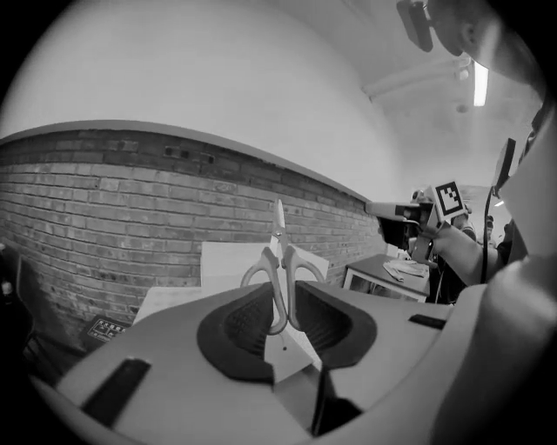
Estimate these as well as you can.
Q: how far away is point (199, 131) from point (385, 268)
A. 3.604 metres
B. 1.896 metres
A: B. 1.896 metres
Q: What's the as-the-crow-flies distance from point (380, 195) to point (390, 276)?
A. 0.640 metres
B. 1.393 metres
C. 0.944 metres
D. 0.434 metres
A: C. 0.944 metres
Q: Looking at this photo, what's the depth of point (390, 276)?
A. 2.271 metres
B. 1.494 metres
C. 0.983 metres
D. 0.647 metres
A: C. 0.983 metres
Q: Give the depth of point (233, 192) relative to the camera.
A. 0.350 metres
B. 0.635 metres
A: B. 0.635 metres
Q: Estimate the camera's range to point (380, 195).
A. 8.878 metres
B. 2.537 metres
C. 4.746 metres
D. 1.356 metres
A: D. 1.356 metres
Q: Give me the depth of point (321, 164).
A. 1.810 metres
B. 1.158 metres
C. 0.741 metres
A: C. 0.741 metres
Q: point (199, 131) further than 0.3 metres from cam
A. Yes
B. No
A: A. Yes
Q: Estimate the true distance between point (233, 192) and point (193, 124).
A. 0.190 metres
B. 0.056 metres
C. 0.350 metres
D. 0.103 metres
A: C. 0.350 metres
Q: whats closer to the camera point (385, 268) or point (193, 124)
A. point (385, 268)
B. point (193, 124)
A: B. point (193, 124)
